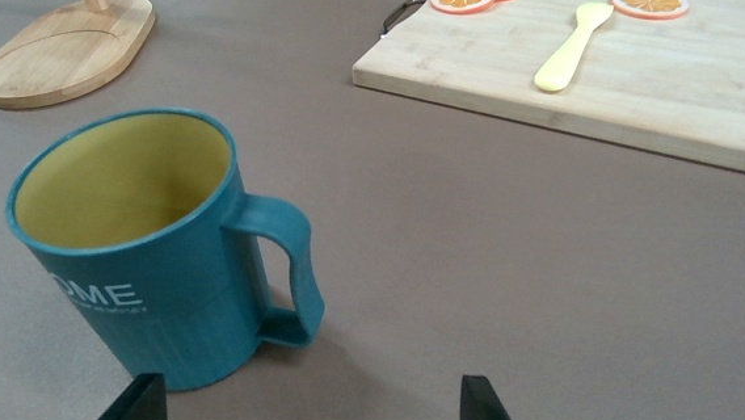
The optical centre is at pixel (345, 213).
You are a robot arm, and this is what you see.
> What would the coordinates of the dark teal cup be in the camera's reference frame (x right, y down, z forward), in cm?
[-9.9, 0.0, 24.1]
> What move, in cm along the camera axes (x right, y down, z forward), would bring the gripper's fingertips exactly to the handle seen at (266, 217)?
[-1.7, -6.1, 1.6]
